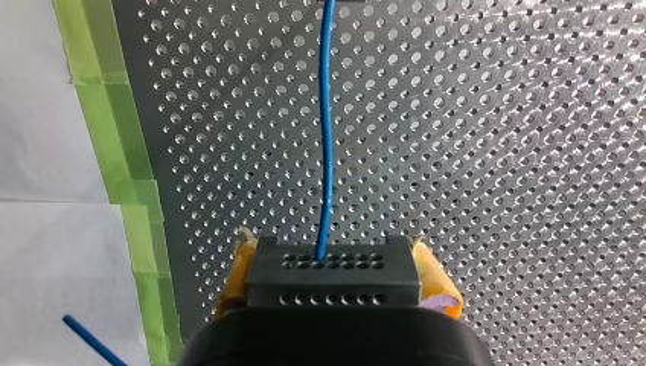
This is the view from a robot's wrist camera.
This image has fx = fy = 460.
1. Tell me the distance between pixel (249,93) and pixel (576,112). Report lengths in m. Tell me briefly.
Just about 0.294 meters.
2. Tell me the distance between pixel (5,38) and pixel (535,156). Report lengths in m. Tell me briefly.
Just about 0.487 meters.
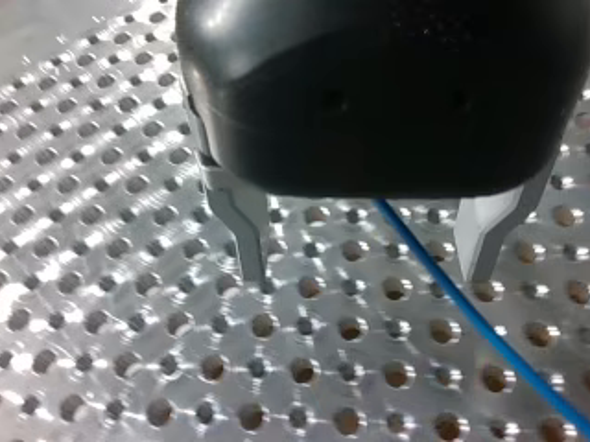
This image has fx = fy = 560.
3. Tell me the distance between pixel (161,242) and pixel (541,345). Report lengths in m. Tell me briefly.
Just about 0.132 meters.
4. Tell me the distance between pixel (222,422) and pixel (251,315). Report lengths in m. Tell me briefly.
Just about 0.034 meters.
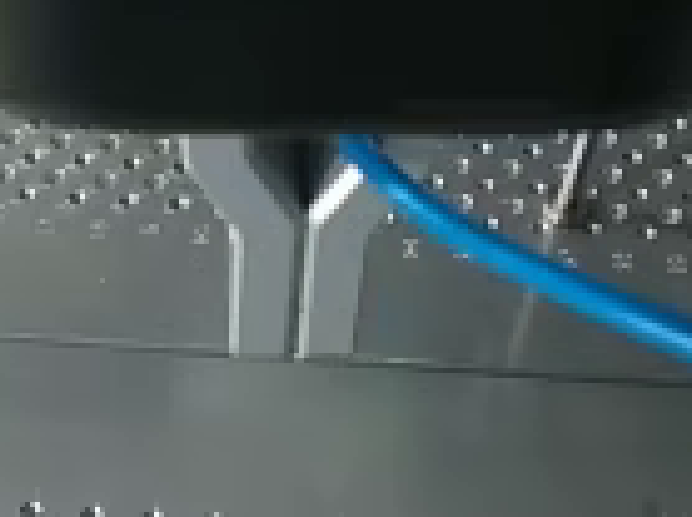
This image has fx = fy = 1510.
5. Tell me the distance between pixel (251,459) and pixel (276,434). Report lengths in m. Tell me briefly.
Just about 0.013 meters.
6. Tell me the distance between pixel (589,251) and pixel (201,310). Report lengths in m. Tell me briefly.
Just about 0.151 meters.
